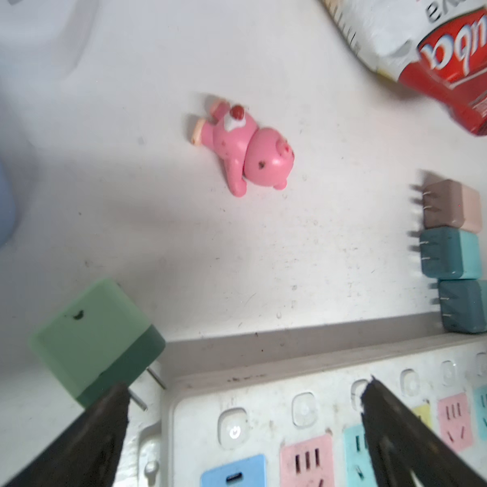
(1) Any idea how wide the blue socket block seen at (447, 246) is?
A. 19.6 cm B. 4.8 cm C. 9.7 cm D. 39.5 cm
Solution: B
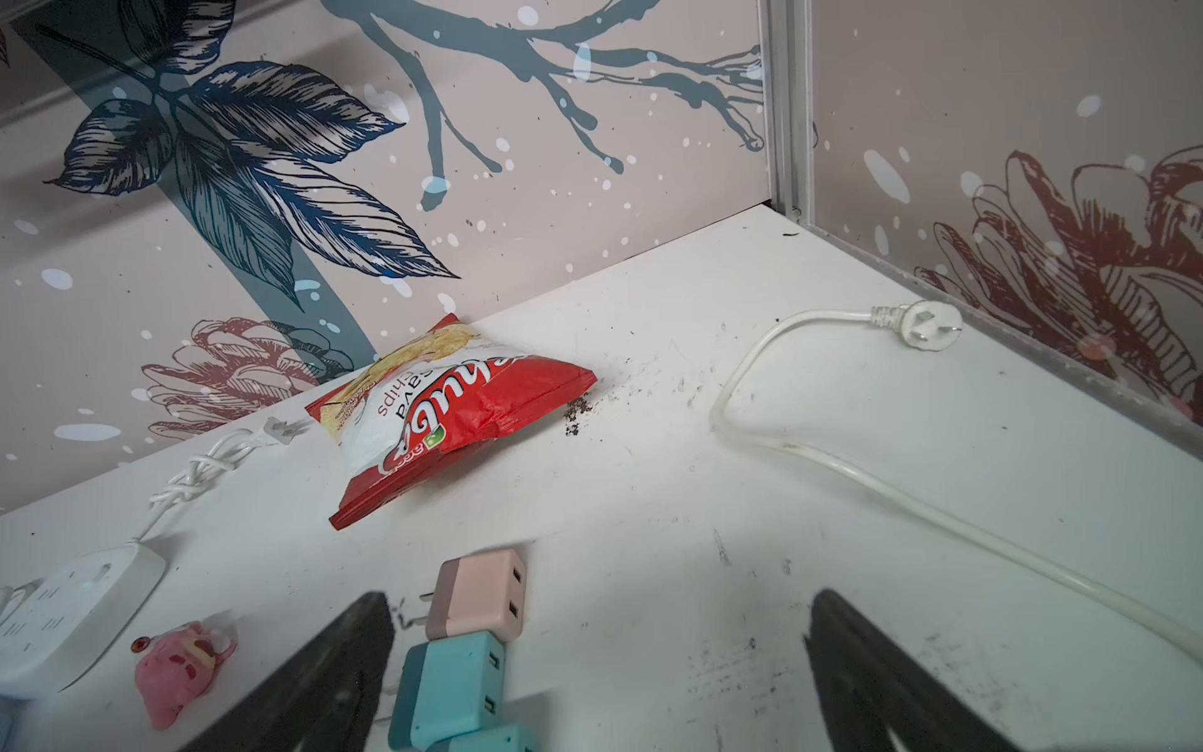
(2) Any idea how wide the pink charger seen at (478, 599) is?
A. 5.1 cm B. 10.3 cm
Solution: A
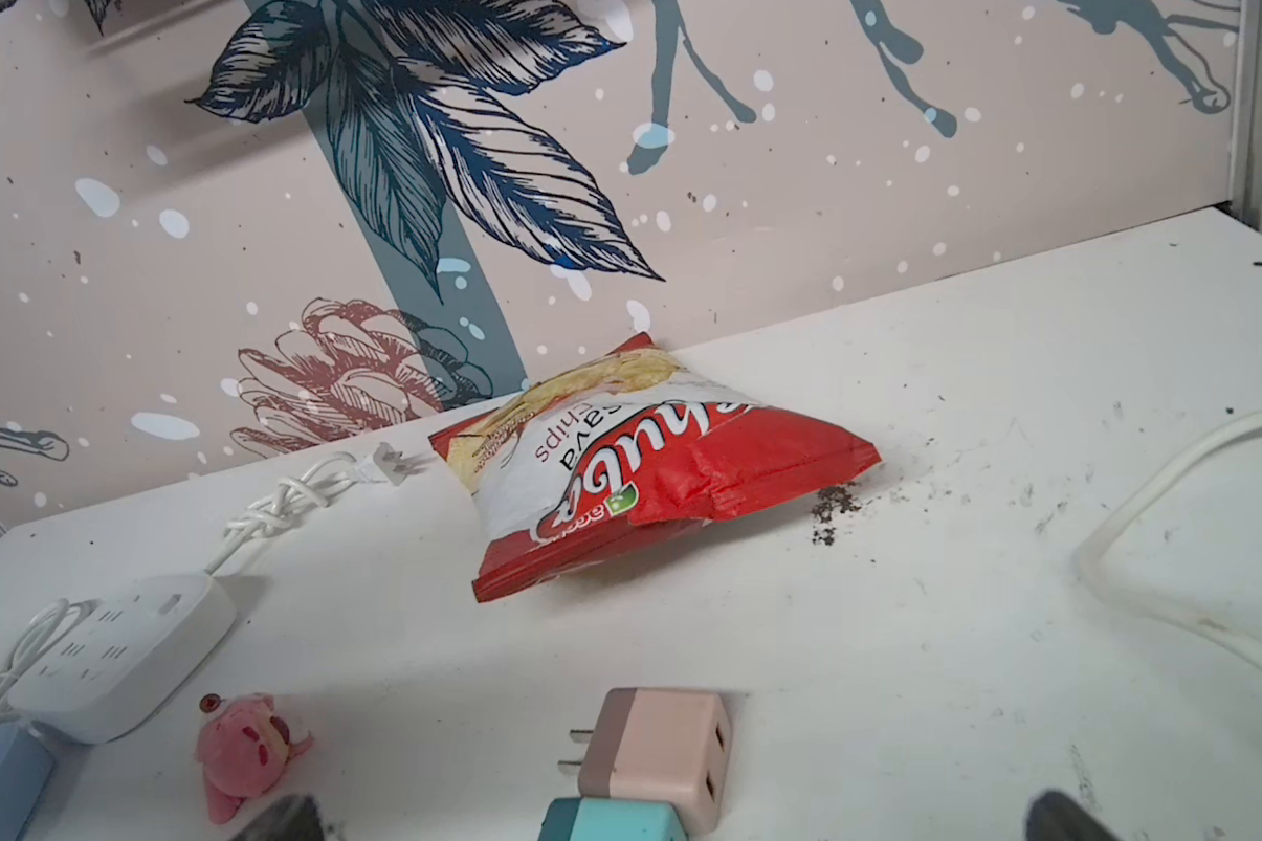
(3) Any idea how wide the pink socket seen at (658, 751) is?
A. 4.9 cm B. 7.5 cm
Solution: A
